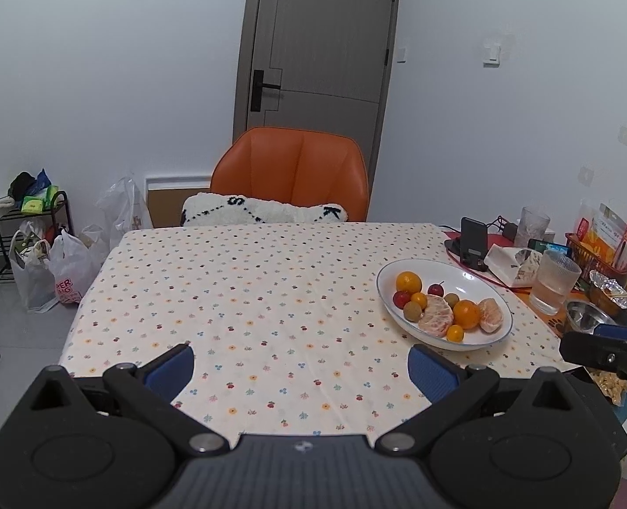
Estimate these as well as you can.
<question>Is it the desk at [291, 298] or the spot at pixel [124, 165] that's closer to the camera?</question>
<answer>The desk at [291, 298].</answer>
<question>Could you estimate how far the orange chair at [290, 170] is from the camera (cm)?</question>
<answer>98.2 centimeters.</answer>
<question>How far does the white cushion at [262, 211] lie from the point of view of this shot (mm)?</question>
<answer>897 millimeters.</answer>
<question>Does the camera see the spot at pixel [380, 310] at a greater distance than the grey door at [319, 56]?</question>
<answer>No.</answer>
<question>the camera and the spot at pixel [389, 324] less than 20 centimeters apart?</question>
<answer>No.</answer>
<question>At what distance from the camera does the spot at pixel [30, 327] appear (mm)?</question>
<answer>1157 millimeters.</answer>
